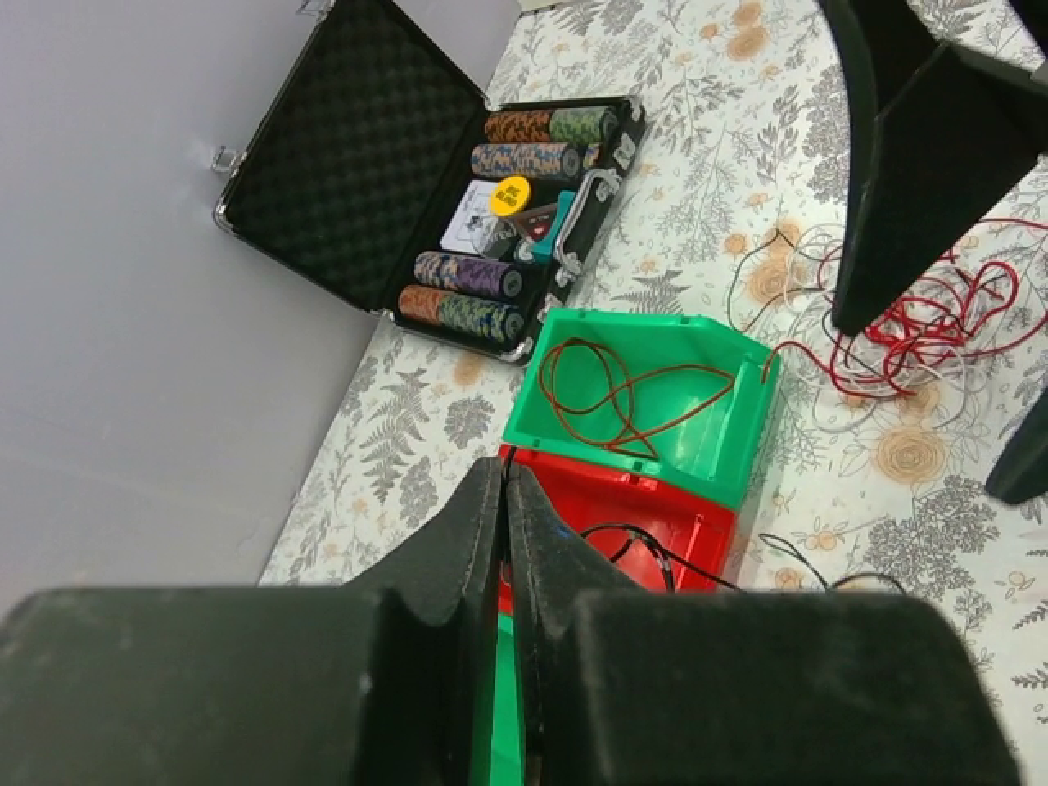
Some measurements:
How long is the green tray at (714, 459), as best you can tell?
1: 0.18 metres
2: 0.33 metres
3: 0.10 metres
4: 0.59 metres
1
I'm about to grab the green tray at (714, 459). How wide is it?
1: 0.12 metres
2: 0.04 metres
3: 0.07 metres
1
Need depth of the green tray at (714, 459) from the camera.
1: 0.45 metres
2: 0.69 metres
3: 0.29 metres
1
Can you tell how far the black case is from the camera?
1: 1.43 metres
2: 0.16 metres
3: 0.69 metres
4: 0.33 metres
3
